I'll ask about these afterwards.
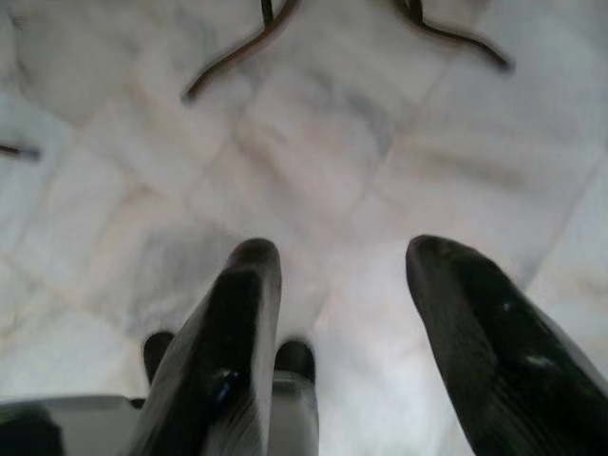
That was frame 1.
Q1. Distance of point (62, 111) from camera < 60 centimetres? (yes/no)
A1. no

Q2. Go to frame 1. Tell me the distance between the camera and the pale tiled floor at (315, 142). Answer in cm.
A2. 73.0

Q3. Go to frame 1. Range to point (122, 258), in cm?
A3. 70.9

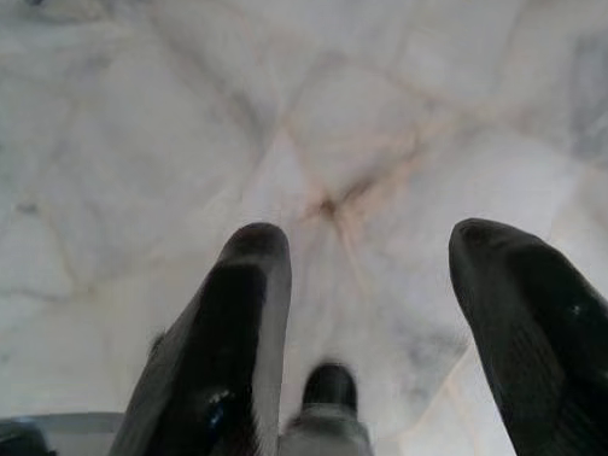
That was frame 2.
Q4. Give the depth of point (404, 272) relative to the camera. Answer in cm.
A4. 66.7

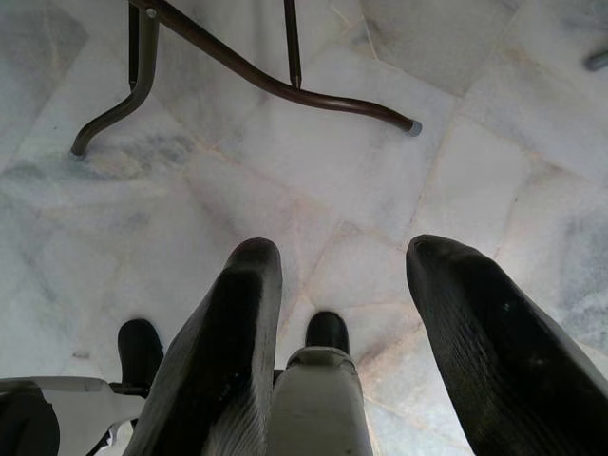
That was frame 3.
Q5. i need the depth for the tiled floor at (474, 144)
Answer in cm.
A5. 68.5

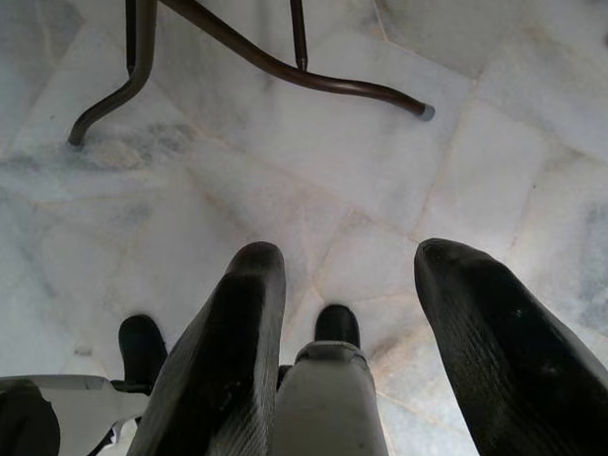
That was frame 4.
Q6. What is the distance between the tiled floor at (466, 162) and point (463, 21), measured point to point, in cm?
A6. 26.1

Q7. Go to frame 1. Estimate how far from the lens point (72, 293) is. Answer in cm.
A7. 70.1

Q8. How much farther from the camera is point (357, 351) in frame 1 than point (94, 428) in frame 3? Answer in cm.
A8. 23.2

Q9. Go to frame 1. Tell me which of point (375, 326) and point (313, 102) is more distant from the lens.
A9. point (313, 102)

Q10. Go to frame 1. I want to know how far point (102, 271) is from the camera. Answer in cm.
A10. 70.7

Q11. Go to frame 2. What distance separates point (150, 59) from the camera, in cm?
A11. 81.1

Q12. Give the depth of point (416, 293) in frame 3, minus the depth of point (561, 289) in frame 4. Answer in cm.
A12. -50.3

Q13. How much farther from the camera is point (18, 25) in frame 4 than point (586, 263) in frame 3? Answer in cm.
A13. 19.3

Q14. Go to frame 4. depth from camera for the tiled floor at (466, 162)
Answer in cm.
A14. 66.2

